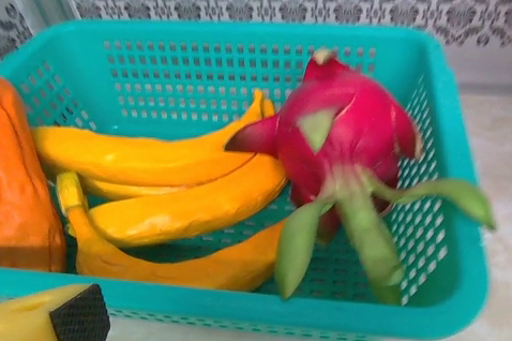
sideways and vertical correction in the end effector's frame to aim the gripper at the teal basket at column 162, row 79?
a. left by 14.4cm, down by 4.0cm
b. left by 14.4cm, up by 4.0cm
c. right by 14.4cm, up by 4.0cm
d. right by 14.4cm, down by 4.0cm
a
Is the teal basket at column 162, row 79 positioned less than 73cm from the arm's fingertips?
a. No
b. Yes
b
